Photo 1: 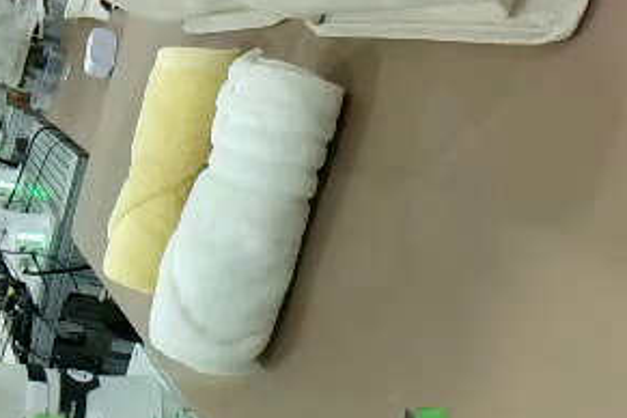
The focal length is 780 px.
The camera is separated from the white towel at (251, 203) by forty-nine centimetres.
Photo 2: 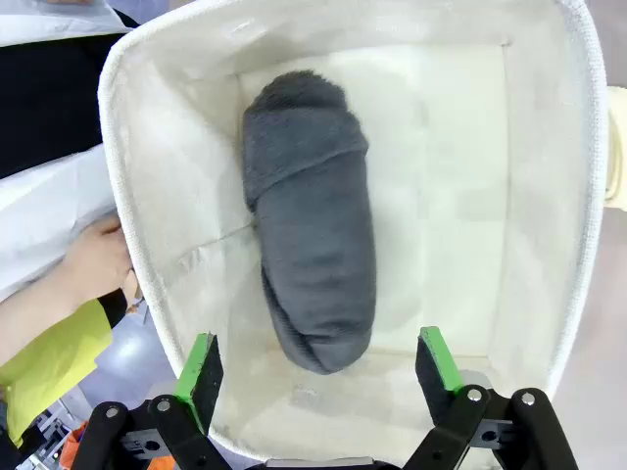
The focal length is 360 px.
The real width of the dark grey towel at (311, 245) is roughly seven centimetres.
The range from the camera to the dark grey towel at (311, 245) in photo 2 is twenty-two centimetres.
